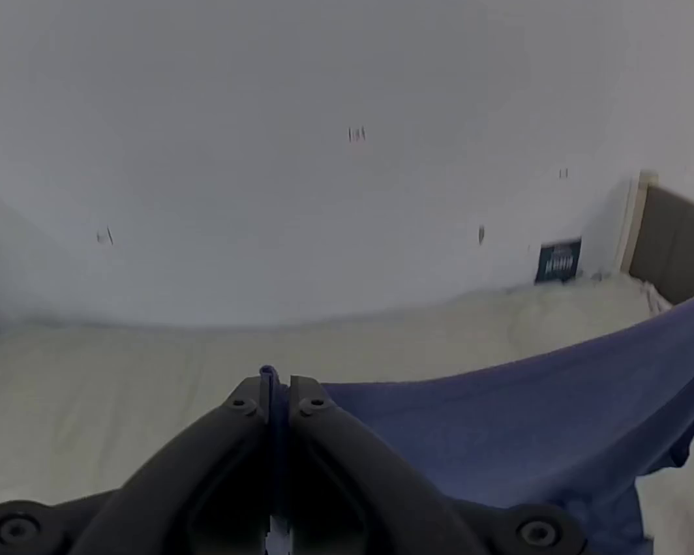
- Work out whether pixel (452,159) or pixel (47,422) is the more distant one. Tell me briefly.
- pixel (452,159)
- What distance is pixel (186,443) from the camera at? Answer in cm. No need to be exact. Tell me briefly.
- Somewhere near 7cm.
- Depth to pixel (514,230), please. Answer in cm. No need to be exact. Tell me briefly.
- Roughly 99cm.
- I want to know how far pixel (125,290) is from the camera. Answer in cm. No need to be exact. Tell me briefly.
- I'd say 88cm.
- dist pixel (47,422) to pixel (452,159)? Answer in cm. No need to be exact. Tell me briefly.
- Around 109cm, point to point.
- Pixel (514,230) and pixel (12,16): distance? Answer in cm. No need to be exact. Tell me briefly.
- approx 146cm
